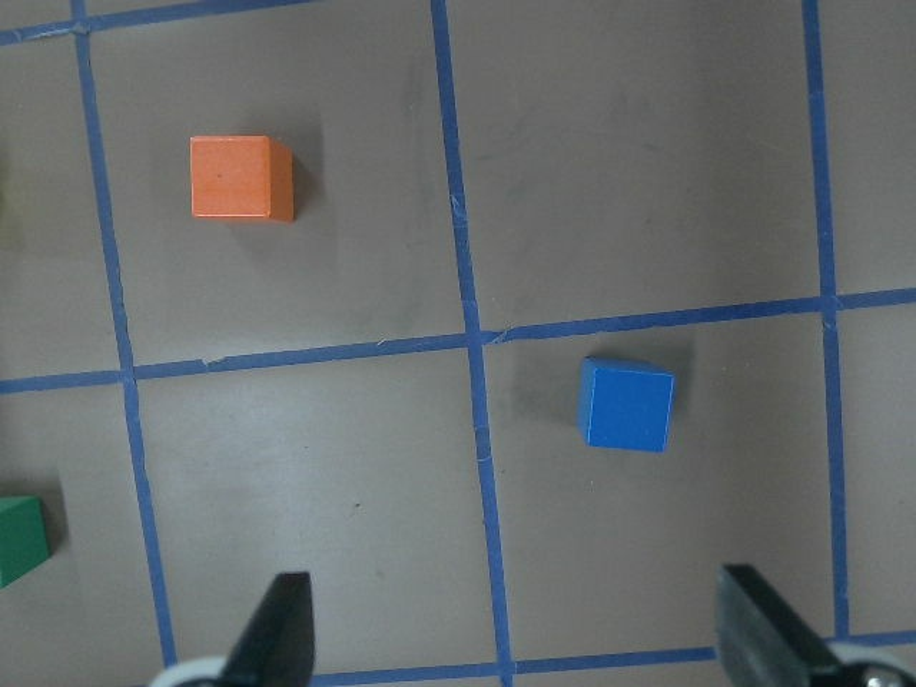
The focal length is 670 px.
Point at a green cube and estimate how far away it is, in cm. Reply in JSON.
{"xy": [23, 544], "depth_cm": 46.0}
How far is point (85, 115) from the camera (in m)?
0.452
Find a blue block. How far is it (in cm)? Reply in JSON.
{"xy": [624, 397], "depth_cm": 40.0}
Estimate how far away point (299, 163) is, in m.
0.448
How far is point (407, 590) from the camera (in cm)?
47.5
